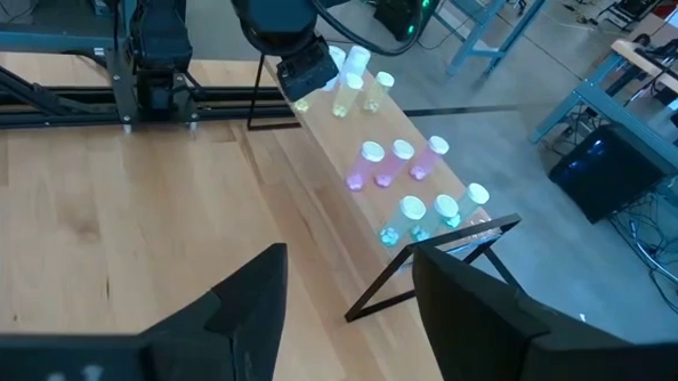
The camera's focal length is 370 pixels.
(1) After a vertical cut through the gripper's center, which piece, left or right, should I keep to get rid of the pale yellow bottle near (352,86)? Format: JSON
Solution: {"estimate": "left"}
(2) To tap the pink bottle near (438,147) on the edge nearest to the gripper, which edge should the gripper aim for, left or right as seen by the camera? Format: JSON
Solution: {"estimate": "left"}
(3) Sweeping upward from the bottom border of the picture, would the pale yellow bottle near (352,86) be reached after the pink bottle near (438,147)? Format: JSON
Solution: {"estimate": "yes"}
